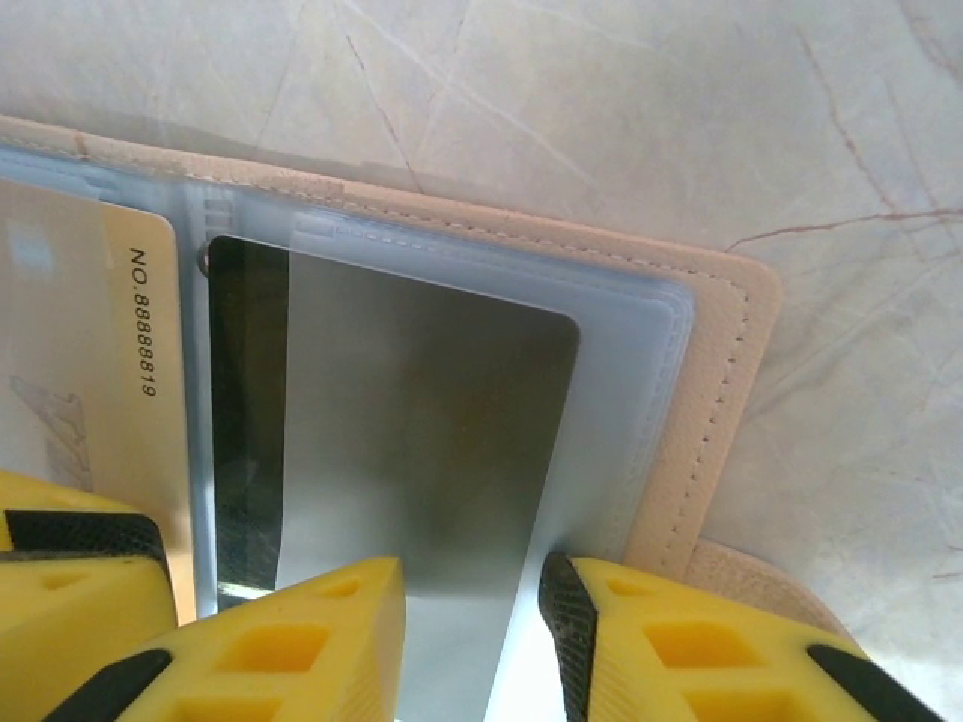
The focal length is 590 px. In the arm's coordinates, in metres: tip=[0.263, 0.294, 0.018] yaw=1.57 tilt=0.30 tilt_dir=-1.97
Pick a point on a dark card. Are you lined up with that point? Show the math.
Dark card: pixel (423, 436)
Going straight down, the gripper lands at: (487, 575)
Error right in the image ~ -0.010 m
Error up in the image ~ 0.024 m
Image right, in the arm's axes = (cos(yaw), sin(yaw)) = (cos(1.57), sin(1.57)) = (0.001, 1.000)
Image up, in the arm's axes = (-sin(yaw), cos(yaw)) = (-1.000, 0.001)
Move = error right * image right + error up * image up = -0.010 * (0.001, 1.000) + 0.024 * (-1.000, 0.001) = (-0.024, -0.010) m
Goal = tip + move = (0.263, 0.294) + (-0.024, -0.010) = (0.239, 0.284) m
Distance to move = sqrt((-0.024)**2 + (-0.010)**2) = 0.026 m
Lined up (within 0.02 m)? 0.026 >= 0.02, so no
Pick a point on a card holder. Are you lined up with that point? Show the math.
Card holder: pixel (707, 408)
Going straight down, the gripper lands at: (487, 575)
Error right in the image ~ 0.030 m
Error up in the image ~ 0.031 m
Image right, in the arm's axes = (cos(yaw), sin(yaw)) = (cos(1.57), sin(1.57)) = (0.001, 1.000)
Image up, in the arm's axes = (-sin(yaw), cos(yaw)) = (-1.000, 0.001)
Move = error right * image right + error up * image up = 0.030 * (0.001, 1.000) + 0.031 * (-1.000, 0.001) = (-0.031, 0.030) m
Goal = tip + move = (0.263, 0.294) + (-0.031, 0.030) = (0.232, 0.324) m
Distance to move = sqrt((-0.031)**2 + 0.030**2) = 0.043 m
Lined up (within 0.02 m)? 0.043 >= 0.02, so no
